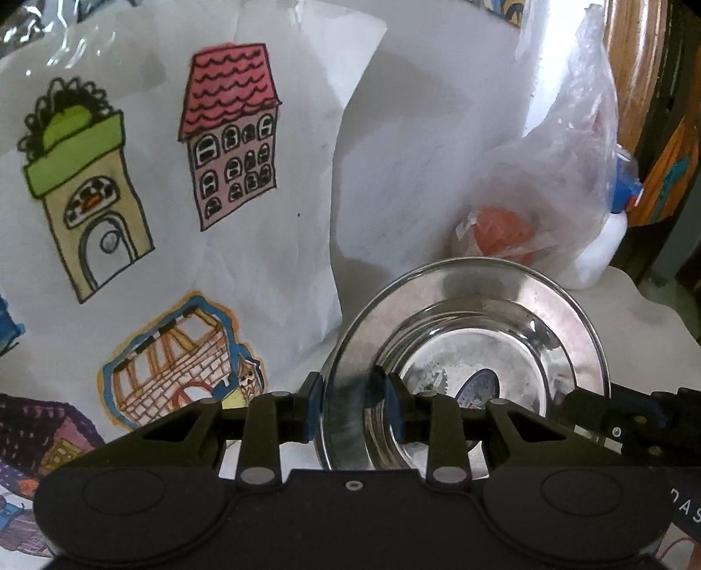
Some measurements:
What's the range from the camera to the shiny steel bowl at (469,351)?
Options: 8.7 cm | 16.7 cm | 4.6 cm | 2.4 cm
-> 16.7 cm
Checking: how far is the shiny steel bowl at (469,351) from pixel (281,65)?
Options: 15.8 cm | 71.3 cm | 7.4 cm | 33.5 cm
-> 15.8 cm
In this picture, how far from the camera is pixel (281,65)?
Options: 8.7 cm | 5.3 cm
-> 8.7 cm
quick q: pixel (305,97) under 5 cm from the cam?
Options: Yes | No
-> No
